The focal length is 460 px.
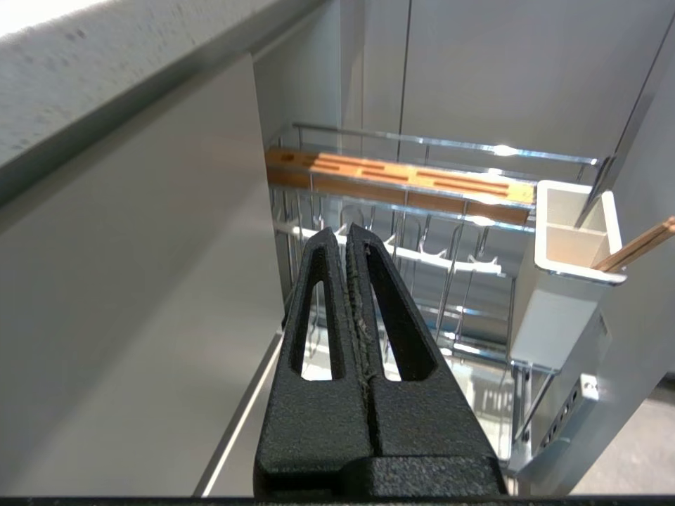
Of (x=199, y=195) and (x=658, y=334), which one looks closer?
(x=199, y=195)

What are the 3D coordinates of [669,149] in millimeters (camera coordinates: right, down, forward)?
(364, -114, 528)

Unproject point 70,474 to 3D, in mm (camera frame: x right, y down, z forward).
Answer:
(-161, 134, 259)

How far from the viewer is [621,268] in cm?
46.3

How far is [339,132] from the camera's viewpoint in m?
0.738

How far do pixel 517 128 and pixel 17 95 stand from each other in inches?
27.88

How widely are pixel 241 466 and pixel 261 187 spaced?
34.1 centimetres

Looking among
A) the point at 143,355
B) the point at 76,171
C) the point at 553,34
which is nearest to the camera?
the point at 76,171

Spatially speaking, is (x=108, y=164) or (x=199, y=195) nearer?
(x=108, y=164)

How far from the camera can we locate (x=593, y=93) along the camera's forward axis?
0.671 meters

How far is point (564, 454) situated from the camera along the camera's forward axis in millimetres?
656

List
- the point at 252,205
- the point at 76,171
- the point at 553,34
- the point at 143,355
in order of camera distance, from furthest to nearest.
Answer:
1. the point at 553,34
2. the point at 252,205
3. the point at 143,355
4. the point at 76,171

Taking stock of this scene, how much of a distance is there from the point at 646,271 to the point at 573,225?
0.316 feet

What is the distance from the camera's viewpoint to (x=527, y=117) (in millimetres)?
715

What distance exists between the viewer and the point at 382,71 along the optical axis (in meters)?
0.728

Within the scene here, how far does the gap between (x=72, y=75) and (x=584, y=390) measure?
64.0 cm

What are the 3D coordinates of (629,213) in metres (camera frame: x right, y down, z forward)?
(0.366, -0.049, 0.600)

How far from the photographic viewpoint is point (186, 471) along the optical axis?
1.354 feet

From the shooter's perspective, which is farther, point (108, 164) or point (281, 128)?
point (281, 128)

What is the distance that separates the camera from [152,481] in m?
0.358

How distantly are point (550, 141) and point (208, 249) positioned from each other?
58.8 centimetres

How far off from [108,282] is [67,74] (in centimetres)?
12.6

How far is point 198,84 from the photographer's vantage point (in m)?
0.319
